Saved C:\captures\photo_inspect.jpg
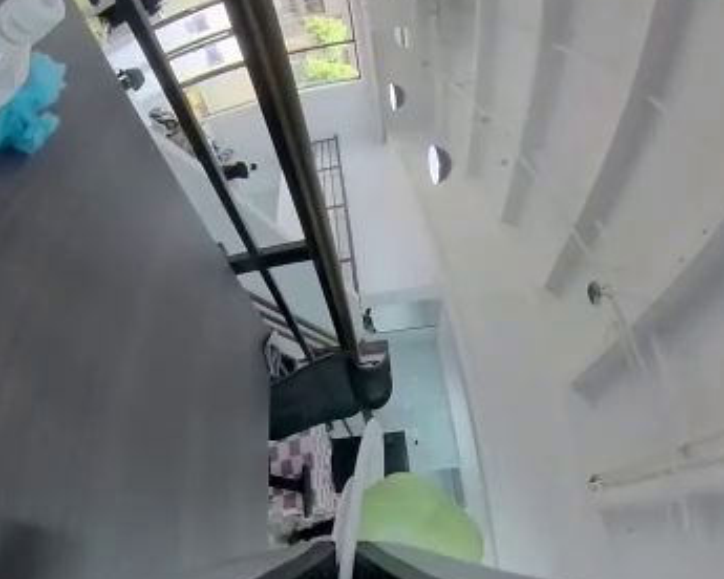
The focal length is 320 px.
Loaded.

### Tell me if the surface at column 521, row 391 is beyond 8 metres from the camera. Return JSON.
{"value": false}

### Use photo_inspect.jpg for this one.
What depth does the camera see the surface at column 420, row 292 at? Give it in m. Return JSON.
{"value_m": 4.79}

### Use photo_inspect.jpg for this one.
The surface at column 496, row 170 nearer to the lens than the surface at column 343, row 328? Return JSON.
{"value": false}

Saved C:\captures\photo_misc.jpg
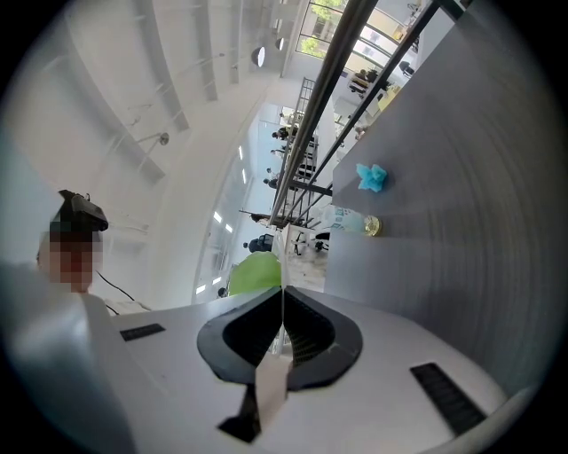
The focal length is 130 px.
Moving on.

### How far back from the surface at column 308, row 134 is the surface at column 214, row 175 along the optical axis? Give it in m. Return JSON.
{"value_m": 1.90}

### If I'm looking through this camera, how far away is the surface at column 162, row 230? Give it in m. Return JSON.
{"value_m": 2.03}

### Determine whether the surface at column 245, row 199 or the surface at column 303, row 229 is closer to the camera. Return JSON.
{"value": "surface at column 303, row 229"}

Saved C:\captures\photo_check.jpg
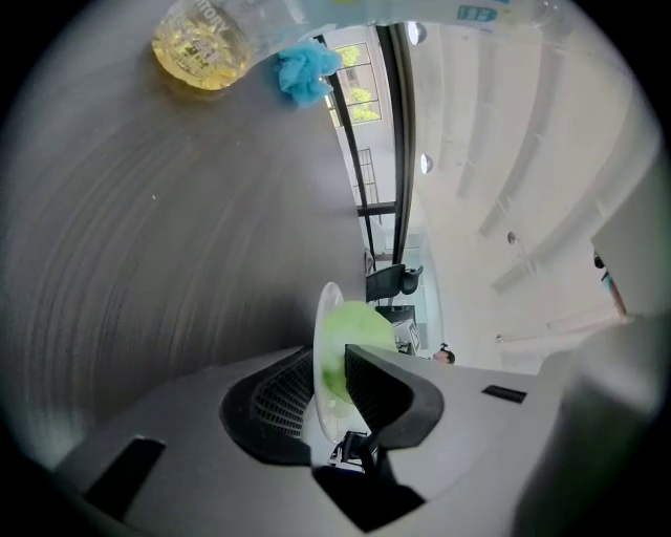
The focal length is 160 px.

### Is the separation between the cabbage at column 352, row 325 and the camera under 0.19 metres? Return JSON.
{"value": true}

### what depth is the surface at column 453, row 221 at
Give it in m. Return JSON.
{"value_m": 3.37}

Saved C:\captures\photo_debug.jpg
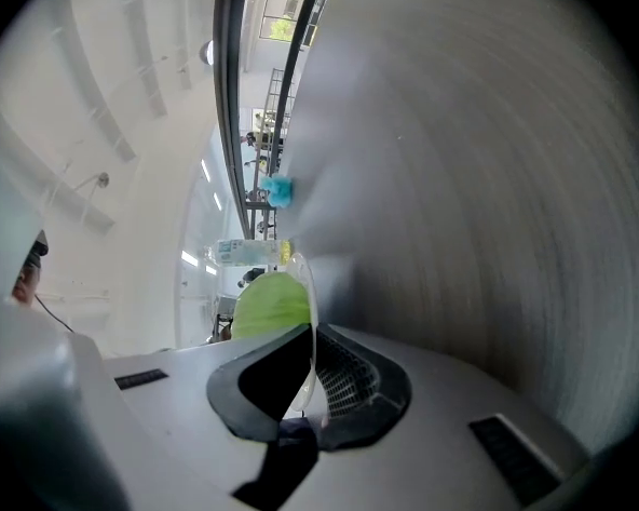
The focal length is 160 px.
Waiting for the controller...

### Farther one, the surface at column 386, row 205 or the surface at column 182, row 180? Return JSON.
{"value": "surface at column 182, row 180"}

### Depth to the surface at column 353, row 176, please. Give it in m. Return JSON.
{"value_m": 0.10}

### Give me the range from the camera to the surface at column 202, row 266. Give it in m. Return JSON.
{"value_m": 3.72}

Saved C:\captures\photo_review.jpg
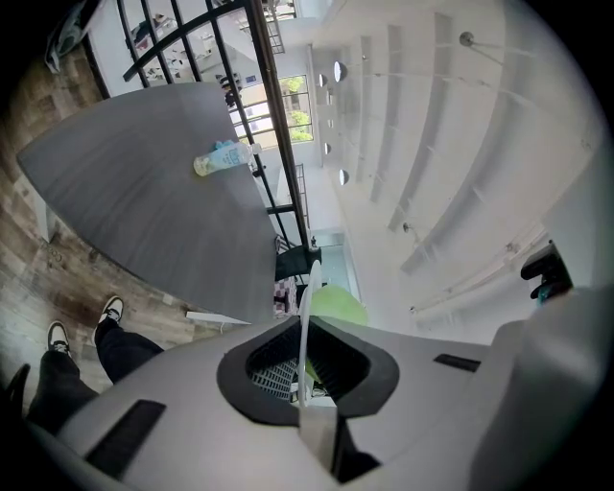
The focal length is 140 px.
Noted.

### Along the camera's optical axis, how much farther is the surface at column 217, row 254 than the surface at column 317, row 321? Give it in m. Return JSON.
{"value_m": 0.33}

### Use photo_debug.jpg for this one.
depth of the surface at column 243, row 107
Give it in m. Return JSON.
{"value_m": 3.13}

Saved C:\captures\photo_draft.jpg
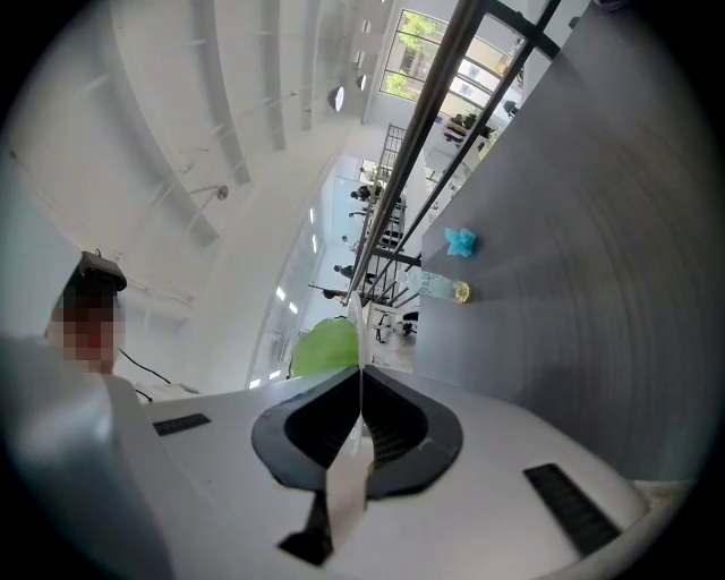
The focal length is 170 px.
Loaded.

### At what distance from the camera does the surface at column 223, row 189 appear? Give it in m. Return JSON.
{"value_m": 1.50}

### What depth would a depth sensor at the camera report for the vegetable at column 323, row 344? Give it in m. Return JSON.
{"value_m": 0.12}

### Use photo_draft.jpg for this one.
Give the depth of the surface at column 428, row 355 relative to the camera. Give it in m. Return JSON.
{"value_m": 0.53}

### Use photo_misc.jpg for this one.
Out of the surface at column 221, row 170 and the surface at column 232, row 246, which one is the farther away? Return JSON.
{"value": "surface at column 232, row 246"}

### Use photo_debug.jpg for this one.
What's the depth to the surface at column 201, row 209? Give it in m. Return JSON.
{"value_m": 3.43}

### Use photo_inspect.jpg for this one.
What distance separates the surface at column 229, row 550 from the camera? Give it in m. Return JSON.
{"value_m": 0.42}

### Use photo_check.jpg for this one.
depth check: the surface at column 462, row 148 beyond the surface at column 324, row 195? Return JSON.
{"value": true}

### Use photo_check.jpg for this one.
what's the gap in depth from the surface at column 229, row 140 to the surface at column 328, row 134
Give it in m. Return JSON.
{"value_m": 0.26}

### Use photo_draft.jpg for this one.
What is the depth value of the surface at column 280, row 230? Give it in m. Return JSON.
{"value_m": 2.74}

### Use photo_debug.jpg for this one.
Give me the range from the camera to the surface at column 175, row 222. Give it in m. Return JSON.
{"value_m": 2.05}

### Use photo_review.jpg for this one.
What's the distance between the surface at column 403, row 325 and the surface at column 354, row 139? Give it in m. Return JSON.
{"value_m": 5.94}

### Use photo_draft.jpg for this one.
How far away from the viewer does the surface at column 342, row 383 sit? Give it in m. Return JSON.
{"value_m": 0.09}

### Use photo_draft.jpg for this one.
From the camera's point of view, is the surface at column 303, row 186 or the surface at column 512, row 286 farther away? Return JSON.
{"value": "surface at column 303, row 186"}

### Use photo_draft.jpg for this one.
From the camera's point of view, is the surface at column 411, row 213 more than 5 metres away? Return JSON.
{"value": false}

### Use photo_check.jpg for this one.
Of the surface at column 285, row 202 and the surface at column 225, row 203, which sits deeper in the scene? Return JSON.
{"value": "surface at column 285, row 202"}

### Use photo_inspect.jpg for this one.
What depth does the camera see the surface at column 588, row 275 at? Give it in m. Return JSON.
{"value_m": 3.08}

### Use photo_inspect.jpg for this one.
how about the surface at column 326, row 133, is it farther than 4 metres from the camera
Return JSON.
{"value": true}

